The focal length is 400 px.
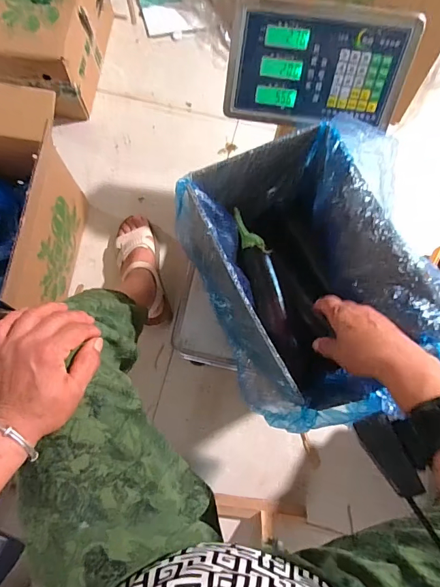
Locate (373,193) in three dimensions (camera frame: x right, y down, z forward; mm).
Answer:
(179, -117, 493)

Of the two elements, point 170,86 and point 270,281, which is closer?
point 270,281

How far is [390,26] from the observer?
55.3 centimetres

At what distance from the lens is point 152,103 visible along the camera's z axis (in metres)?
1.018

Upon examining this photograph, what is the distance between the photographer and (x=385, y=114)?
0.613 metres

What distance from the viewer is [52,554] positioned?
14.19 inches

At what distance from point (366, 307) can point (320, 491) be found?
514 millimetres

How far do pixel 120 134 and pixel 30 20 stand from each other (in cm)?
28.0

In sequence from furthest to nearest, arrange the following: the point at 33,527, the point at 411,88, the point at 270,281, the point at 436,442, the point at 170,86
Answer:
the point at 170,86
the point at 411,88
the point at 270,281
the point at 33,527
the point at 436,442

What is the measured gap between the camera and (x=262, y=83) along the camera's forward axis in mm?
608

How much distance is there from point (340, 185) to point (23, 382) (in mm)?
403

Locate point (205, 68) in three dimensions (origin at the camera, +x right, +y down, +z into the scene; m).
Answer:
(-0.042, -0.564, 1.039)

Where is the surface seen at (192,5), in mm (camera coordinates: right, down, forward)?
(-75, -725, 1050)

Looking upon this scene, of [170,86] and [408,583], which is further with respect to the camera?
[170,86]

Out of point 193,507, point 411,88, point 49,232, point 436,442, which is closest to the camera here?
point 436,442

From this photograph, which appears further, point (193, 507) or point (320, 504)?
point (320, 504)

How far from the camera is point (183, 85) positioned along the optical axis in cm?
104.7

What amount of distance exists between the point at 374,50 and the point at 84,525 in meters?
0.670

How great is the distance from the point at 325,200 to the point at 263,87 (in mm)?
223

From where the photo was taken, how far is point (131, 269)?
79.1cm

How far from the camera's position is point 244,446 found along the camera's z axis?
0.818m

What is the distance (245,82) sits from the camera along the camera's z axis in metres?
0.607

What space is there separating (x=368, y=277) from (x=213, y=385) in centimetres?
46.9
